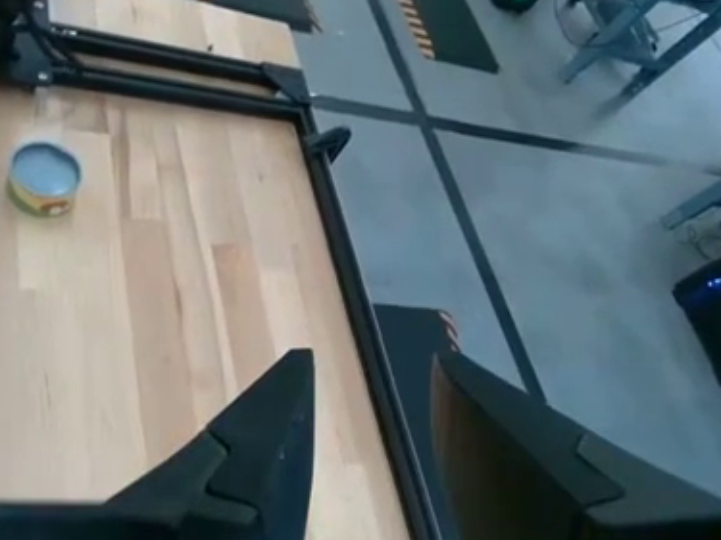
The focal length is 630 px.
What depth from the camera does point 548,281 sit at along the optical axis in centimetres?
244.1

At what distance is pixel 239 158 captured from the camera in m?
0.729

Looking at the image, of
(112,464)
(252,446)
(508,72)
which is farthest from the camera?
(508,72)

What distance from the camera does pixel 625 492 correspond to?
0.206 feet

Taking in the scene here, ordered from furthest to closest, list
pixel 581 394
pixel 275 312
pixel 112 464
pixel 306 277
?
pixel 581 394, pixel 306 277, pixel 275 312, pixel 112 464

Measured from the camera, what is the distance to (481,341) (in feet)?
6.826

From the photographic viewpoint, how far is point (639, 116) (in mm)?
3637

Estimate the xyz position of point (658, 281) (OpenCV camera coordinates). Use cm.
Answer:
(130.5, 5.1, 285.9)

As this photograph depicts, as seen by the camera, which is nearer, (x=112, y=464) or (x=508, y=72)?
(x=112, y=464)

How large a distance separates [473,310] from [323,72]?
1047mm

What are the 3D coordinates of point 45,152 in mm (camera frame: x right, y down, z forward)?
(-297, -111, 561)

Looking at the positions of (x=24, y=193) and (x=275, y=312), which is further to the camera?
(x=275, y=312)

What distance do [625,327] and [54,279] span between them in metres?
2.418

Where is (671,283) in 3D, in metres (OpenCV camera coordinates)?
(1.386, 0.061, 2.907)

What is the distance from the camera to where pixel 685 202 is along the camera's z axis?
3.112 meters

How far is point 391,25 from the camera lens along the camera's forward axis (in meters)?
2.779

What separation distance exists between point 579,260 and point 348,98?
45.15 inches

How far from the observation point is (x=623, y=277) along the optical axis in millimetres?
2731

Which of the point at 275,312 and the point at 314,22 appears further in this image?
the point at 314,22

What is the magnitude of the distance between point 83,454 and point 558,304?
214.6cm

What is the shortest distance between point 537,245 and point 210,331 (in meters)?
2.109

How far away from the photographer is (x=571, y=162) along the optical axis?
118.11 inches

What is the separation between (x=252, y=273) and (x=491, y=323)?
160.3 cm
